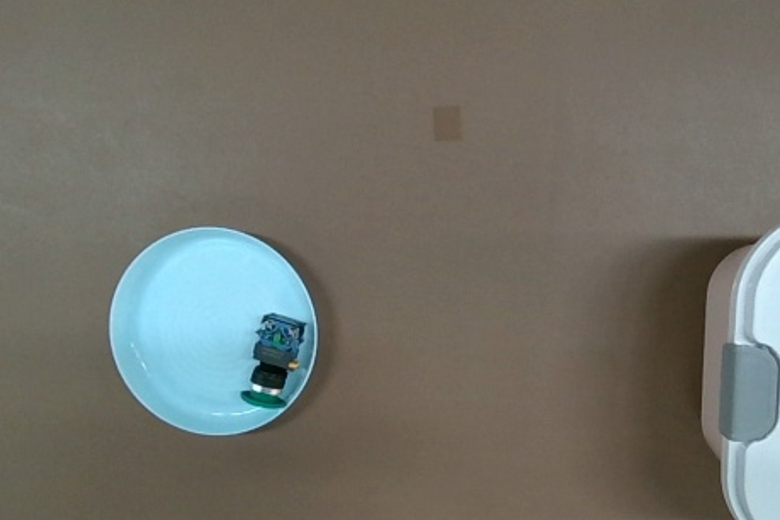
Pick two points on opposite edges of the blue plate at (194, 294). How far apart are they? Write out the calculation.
True size: about 18.3 cm
Opposite edges: (213, 228), (213, 434)
Size in pixels = 434 - 228 = 206 px
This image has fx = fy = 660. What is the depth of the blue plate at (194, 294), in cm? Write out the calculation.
Distance = focal length * true size / size in pixels = 660 * 18.3 / 206 = 58.6 cm
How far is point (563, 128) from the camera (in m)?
0.563
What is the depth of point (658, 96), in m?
0.557
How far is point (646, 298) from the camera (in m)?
0.577
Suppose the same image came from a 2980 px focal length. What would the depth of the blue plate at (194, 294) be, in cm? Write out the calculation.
Distance = focal length * true size / size in pixels = 2980 * 18.3 / 206 = 264.7 cm
